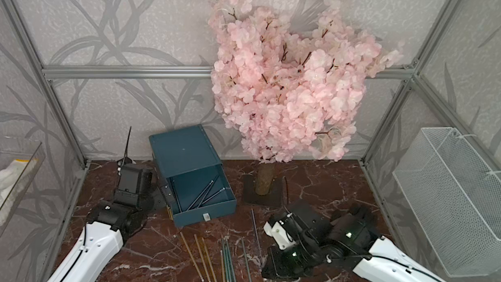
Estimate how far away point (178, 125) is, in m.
1.146
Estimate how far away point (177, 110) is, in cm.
110.0
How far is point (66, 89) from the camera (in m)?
1.024
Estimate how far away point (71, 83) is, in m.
1.008
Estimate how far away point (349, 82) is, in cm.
57.6
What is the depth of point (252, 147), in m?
0.870
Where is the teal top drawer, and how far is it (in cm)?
(205, 195), 91.3 cm
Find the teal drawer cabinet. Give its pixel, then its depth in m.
(198, 184), 0.932 m
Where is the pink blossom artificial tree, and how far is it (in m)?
(285, 94), 0.635 m
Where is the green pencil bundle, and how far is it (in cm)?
(229, 263), 93.7 cm
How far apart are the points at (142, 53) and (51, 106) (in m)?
0.377
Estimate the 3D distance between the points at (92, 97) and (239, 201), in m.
0.638
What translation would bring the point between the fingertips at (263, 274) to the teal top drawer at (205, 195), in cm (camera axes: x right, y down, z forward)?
-14.2, -18.1, 20.4
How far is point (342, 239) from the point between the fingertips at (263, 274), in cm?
27.3
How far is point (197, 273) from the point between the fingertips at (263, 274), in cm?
27.6
